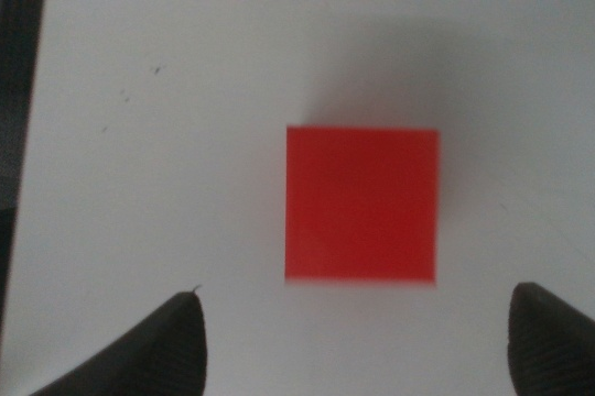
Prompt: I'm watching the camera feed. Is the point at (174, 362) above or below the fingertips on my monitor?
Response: below

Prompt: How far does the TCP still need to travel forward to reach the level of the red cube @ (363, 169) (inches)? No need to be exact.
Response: 2

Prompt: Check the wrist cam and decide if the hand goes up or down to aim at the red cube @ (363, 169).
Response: up

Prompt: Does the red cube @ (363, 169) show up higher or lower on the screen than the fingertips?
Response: higher

